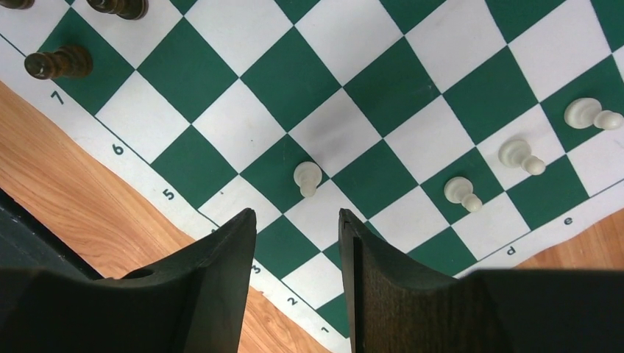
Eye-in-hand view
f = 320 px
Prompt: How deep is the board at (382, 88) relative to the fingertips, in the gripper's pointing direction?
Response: It's 5.6 cm.

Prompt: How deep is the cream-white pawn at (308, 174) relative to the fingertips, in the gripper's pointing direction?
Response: It's 3.2 cm.

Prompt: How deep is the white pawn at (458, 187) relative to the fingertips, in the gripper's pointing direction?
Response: It's 2.9 cm.

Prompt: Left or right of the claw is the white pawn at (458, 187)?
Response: I'm going with right.

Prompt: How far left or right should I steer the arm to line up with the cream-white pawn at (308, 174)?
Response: Maybe 0.6 cm right.

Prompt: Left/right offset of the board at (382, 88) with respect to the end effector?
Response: Just about 4.3 cm right.

